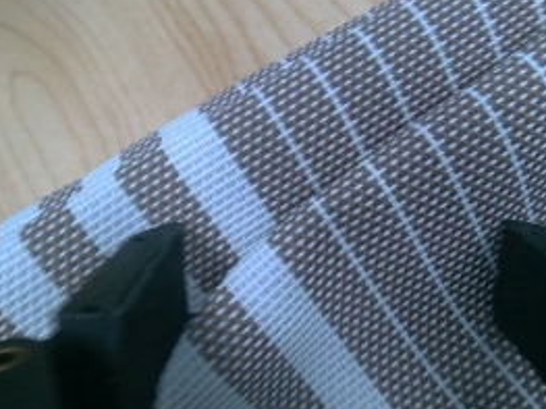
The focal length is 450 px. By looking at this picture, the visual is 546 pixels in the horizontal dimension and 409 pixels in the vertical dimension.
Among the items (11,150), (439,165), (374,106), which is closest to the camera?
(439,165)

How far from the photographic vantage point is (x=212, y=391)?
0.278ft

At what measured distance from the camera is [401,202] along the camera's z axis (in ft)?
0.276

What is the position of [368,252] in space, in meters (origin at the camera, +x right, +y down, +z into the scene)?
(0.018, 0.009, 0.085)

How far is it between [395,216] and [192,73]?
0.081 m

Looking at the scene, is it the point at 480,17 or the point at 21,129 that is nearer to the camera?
the point at 480,17

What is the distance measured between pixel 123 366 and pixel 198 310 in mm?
28

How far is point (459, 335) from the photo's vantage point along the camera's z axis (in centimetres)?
8.8

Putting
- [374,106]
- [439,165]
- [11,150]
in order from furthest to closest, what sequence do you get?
[11,150] → [374,106] → [439,165]

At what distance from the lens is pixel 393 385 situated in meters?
0.086

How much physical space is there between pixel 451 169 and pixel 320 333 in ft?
0.131

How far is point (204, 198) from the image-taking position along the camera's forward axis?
0.294ft

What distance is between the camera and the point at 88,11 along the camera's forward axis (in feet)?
0.490

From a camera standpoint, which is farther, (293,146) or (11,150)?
(11,150)

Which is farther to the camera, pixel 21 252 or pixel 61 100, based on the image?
pixel 61 100

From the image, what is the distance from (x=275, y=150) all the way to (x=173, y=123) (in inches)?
0.92

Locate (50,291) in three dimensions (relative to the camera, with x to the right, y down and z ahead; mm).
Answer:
(-42, 16, 87)

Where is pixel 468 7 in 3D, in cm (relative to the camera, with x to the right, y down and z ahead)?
(4.7, -4.7, 10.6)

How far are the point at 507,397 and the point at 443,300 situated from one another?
2.2 centimetres

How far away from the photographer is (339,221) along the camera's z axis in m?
0.084

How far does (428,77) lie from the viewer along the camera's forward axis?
0.105 m

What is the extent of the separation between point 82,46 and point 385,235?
11.4 centimetres

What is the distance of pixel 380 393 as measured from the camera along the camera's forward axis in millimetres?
86
